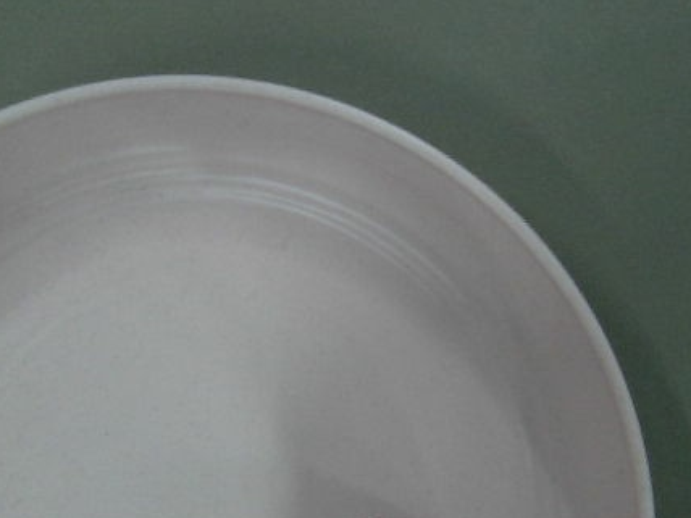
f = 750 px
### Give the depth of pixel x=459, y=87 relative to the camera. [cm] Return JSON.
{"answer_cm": 19.2}

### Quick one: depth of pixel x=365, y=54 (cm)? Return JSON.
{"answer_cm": 19.3}

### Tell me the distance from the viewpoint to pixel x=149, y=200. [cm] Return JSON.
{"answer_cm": 17.9}

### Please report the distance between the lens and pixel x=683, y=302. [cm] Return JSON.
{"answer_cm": 18.7}

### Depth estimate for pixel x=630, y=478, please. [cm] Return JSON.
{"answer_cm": 15.9}

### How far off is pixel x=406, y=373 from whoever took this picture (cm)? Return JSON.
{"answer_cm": 17.8}

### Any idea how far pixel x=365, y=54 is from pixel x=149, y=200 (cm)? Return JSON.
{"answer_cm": 6.5}

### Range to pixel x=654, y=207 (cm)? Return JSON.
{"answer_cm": 19.0}

